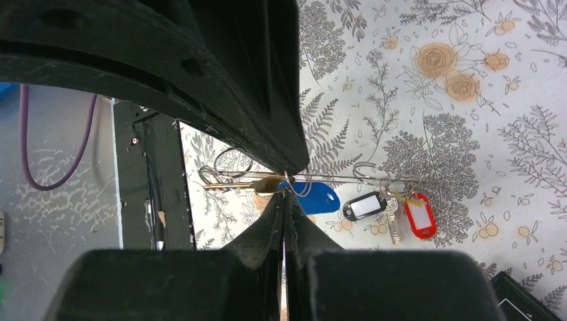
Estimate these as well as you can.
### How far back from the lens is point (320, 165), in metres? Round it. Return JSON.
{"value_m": 0.33}

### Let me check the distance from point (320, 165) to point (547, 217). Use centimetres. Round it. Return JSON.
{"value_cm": 21}

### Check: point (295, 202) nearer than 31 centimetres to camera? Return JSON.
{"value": true}

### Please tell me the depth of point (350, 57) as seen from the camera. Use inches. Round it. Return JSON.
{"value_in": 13}

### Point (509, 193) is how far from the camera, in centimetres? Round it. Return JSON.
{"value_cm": 26}

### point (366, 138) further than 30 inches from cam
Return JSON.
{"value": false}

